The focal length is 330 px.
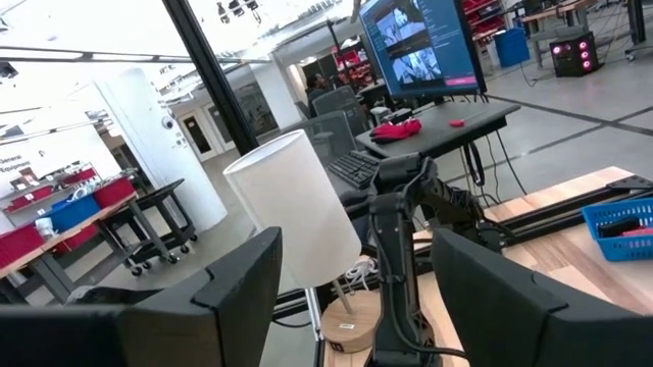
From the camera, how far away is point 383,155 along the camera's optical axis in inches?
49.55

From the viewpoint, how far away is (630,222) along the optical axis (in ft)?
2.00

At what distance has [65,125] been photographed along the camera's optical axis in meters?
4.66

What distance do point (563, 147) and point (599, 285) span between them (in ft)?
9.11

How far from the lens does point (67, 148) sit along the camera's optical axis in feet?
15.47

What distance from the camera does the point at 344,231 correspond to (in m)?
0.60

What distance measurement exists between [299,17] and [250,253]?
18.182 ft

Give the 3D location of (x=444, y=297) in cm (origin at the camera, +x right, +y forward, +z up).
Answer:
(3.4, 9.6, -3.2)

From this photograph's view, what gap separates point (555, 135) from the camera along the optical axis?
3.07m

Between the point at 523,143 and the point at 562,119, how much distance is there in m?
0.54

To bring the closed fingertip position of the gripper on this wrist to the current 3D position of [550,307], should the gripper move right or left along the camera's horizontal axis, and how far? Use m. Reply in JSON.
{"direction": "right", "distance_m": 0.030}

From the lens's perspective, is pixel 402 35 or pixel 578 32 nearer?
pixel 402 35

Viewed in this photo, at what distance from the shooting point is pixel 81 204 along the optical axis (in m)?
3.29

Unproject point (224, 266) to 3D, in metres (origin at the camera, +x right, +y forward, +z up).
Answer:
(-0.023, 0.075, -0.018)

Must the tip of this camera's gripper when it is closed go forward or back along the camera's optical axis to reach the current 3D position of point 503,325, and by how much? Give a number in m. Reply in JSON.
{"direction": "back", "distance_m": 0.039}

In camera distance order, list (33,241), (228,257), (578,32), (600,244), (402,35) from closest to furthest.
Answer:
(228,257)
(600,244)
(402,35)
(33,241)
(578,32)

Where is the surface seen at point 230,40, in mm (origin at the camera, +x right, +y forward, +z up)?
(-1472, 5027, 2215)

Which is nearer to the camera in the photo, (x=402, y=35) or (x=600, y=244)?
(x=600, y=244)

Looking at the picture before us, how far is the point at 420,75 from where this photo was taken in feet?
3.92

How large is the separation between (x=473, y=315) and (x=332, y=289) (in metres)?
0.71

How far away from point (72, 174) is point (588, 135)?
20.342 ft

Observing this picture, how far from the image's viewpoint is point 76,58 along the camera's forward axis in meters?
3.40

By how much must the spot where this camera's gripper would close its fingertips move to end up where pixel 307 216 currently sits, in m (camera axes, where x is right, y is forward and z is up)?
(-0.042, 0.440, -0.033)

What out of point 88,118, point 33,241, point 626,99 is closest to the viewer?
point 33,241

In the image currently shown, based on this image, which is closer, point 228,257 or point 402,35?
point 228,257

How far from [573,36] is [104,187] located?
5.80 meters

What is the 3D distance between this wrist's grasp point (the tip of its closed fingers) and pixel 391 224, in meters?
0.34
